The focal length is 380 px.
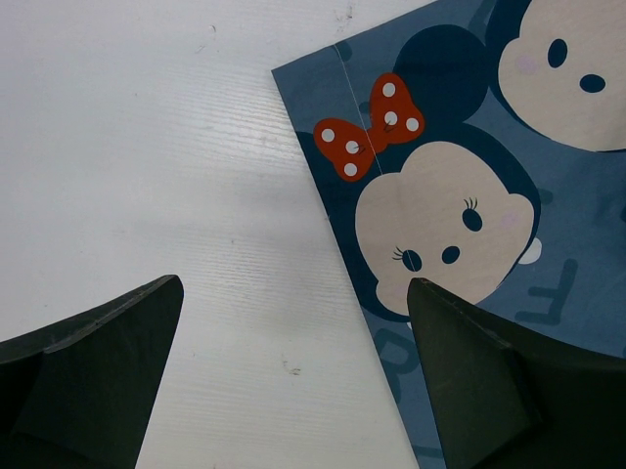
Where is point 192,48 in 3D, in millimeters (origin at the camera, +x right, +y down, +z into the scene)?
(-83, -136, 268)

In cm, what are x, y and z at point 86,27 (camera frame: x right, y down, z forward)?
(-15.6, -14.9, 26.5)

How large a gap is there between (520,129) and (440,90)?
2.62 inches

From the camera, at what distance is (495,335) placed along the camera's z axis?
0.286 feet

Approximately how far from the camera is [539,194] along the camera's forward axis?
0.938 ft

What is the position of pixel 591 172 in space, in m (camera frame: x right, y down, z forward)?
(0.211, -0.051, 0.283)

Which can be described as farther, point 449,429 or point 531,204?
point 531,204

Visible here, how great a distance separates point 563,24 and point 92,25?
13.00 inches

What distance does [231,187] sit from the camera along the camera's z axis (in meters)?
0.286

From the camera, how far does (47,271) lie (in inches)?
11.76

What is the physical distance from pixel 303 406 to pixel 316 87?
255 mm

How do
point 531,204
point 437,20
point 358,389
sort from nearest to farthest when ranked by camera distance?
point 437,20
point 531,204
point 358,389

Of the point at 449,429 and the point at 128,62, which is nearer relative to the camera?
the point at 449,429

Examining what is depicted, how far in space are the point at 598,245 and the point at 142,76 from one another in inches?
14.39

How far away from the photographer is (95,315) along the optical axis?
0.332ft

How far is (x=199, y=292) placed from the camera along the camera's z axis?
302 millimetres

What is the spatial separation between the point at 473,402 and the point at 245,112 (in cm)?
24.3

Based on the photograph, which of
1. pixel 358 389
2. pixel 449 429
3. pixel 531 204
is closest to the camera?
pixel 449 429

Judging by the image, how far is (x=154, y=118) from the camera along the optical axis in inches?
10.91

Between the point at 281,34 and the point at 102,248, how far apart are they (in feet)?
0.685

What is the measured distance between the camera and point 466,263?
0.971ft

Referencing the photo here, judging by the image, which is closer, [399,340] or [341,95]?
[341,95]

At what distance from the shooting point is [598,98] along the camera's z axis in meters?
0.273
